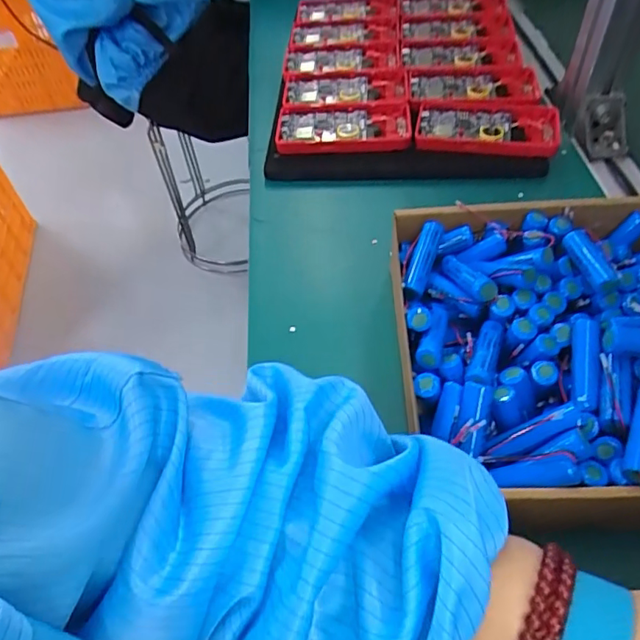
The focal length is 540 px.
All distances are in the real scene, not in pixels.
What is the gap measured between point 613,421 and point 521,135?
305mm

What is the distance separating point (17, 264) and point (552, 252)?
1368 mm

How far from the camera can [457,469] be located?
8.42 inches

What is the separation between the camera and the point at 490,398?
28.4 cm

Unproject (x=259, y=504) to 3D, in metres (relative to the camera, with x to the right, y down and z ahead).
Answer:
(-0.024, 0.073, 0.214)

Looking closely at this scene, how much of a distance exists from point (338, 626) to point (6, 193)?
58.18 inches

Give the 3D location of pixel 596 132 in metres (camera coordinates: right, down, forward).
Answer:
(0.249, -0.169, 0.486)

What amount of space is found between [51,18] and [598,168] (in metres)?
0.91

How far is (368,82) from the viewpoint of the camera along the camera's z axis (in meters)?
0.53

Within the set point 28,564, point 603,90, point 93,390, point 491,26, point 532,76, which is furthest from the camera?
point 491,26

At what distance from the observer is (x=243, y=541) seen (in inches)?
8.27

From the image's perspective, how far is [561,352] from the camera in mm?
309

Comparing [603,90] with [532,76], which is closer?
[603,90]

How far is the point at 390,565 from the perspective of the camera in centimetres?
20.5

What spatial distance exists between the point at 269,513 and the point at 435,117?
41.0 cm

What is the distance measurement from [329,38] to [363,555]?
22.03 inches

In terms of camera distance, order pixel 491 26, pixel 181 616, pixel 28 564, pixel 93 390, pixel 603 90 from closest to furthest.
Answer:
1. pixel 28 564
2. pixel 181 616
3. pixel 93 390
4. pixel 603 90
5. pixel 491 26

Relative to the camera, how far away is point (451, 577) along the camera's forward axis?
175 millimetres

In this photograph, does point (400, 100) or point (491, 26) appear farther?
point (491, 26)

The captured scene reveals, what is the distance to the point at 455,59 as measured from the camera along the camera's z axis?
56.4cm

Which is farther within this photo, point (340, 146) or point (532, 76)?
point (532, 76)

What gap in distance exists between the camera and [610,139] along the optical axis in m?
0.48

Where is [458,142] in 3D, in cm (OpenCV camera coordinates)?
(12.1, -15.5, 47.0)
